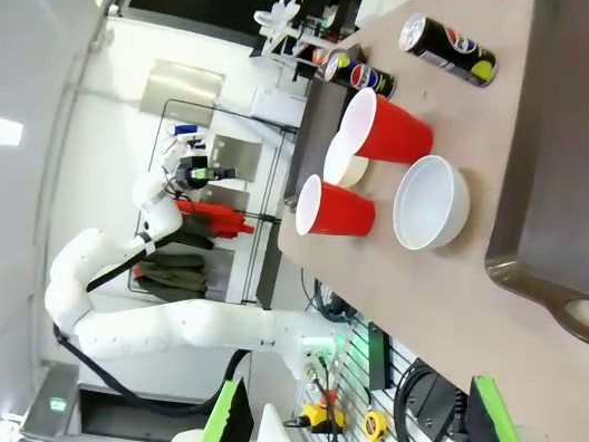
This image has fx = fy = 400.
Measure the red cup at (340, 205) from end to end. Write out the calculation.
True size ≈ 13.0 cm
Endpoints: (297, 204), (373, 206)
Size in pixels = √((373 − 297)² + (206 − 204)²) = 76 px
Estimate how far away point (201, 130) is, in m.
3.996
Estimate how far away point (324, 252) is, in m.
0.823
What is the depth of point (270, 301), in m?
4.508
